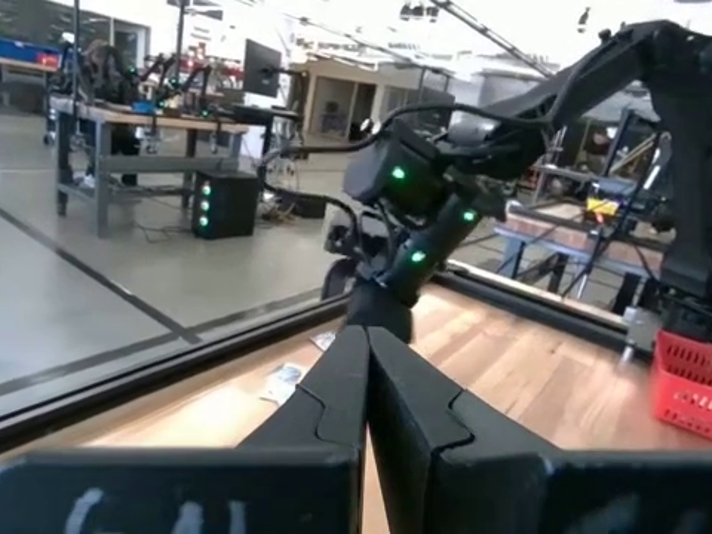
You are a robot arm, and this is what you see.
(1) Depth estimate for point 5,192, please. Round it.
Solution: 3.69 m.
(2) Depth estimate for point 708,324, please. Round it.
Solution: 0.63 m.
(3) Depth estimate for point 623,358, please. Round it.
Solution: 0.67 m.
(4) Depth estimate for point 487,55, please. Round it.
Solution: 4.09 m.
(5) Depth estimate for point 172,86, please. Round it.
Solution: 3.05 m.
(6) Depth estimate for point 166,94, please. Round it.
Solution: 3.04 m.
